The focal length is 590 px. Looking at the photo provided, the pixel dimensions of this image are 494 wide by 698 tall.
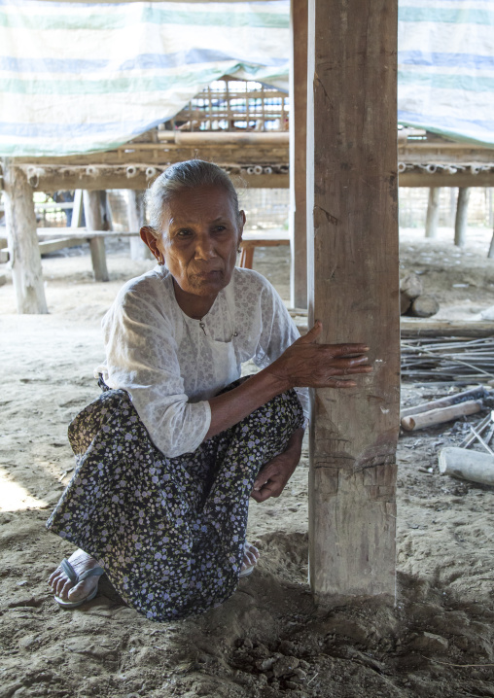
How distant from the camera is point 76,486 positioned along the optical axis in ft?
5.28

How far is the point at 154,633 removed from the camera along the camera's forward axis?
5.32 feet

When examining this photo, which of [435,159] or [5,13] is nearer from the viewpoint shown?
[5,13]

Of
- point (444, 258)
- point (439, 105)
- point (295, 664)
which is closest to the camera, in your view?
point (295, 664)

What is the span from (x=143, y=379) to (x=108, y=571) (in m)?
0.59

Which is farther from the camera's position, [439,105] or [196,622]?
[439,105]

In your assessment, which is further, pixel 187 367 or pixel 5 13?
pixel 5 13

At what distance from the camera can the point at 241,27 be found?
512 cm

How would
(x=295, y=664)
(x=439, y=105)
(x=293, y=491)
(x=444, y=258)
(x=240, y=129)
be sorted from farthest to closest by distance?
1. (x=444, y=258)
2. (x=240, y=129)
3. (x=439, y=105)
4. (x=293, y=491)
5. (x=295, y=664)

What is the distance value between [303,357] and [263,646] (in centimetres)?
81

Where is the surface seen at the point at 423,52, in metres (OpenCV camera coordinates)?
(1.39, -2.34, 4.64)

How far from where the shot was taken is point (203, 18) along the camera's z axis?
5.09 meters

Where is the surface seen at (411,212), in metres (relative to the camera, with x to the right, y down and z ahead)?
(5.12, -4.24, 18.27)

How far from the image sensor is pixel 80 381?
404 cm

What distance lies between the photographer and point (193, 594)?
1735mm

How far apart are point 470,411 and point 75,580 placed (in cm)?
247

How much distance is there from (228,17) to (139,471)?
4723 millimetres

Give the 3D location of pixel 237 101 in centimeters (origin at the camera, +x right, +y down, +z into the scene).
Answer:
(-10, -269, 639)

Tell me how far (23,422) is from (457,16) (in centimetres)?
435

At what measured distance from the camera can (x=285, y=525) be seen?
7.43 ft

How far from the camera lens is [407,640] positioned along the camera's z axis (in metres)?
1.66

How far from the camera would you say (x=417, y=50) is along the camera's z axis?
182 inches

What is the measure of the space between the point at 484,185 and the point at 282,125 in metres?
2.84
